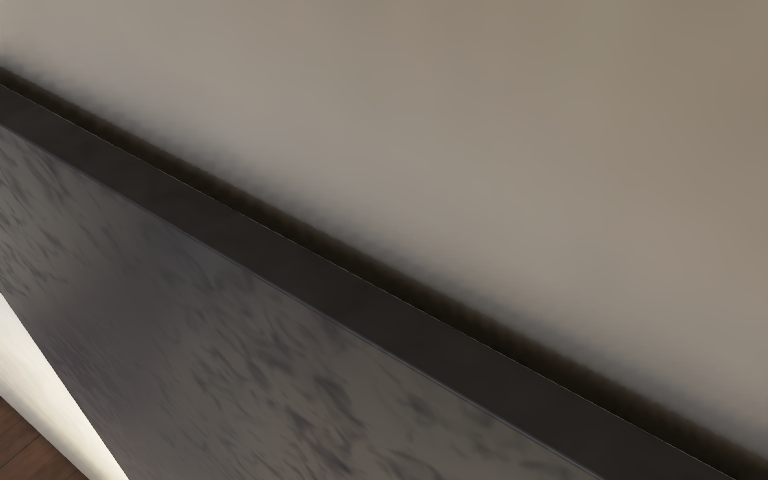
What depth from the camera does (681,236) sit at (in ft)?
0.728

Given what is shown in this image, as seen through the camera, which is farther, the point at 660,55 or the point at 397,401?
the point at 397,401

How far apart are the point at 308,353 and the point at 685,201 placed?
8.19 inches

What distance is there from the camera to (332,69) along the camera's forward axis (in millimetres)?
280

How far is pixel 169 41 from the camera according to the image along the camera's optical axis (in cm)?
34.6

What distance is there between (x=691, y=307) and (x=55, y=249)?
0.499 m

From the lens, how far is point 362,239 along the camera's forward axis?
0.344m

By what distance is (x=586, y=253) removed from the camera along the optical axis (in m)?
0.253

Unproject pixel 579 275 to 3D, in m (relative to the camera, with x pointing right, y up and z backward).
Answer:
(0.079, -0.014, -0.262)

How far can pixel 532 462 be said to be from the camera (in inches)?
10.70

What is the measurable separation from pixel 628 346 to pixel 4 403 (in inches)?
123.54

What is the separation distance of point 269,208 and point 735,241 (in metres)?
0.253

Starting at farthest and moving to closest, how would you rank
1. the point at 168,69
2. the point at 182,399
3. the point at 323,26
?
1. the point at 182,399
2. the point at 168,69
3. the point at 323,26

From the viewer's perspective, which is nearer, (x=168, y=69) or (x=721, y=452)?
(x=721, y=452)

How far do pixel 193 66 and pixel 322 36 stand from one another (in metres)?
0.106

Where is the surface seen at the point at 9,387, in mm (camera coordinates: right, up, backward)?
(-1314, -518, -2285)

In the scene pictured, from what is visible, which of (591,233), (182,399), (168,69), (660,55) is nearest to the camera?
(660,55)

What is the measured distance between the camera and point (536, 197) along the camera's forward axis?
0.826 feet

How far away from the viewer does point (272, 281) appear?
32.8cm

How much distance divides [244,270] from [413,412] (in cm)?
11.2

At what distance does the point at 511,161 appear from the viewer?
0.816ft

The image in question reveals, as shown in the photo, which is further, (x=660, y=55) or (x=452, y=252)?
(x=452, y=252)

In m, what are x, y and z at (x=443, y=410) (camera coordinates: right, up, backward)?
(0.027, -0.077, -0.293)
